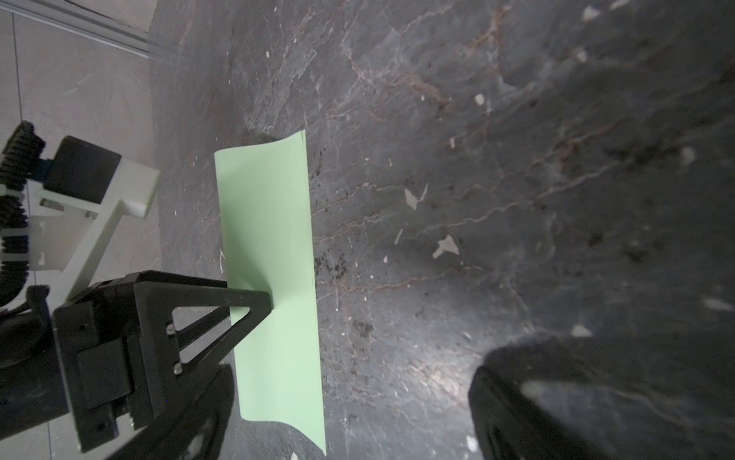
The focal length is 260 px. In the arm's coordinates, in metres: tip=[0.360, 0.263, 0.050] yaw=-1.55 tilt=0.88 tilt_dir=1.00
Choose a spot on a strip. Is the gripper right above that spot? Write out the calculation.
Strip: at (274, 239)
Where the gripper would land: (405, 344)
Gap right in the image ~ -0.111 m
Gap up in the image ~ 0.042 m
Image right, in the arm's axes = (cos(yaw), sin(yaw)) = (cos(-1.55), sin(-1.55)) = (0.021, -1.000)
Image up, in the arm's axes = (-sin(yaw), cos(yaw)) = (1.000, 0.021)
Move = gap right * image right + gap up * image up = -0.111 * (0.021, -1.000) + 0.042 * (1.000, 0.021) = (0.040, 0.112) m
Goal = tip + move = (0.360, 0.263) + (0.040, 0.112) = (0.400, 0.375) m
Distance to move = sqrt(0.040**2 + 0.112**2) = 0.119 m
Lined up (within 0.02 m)? 0.119 >= 0.02, so no
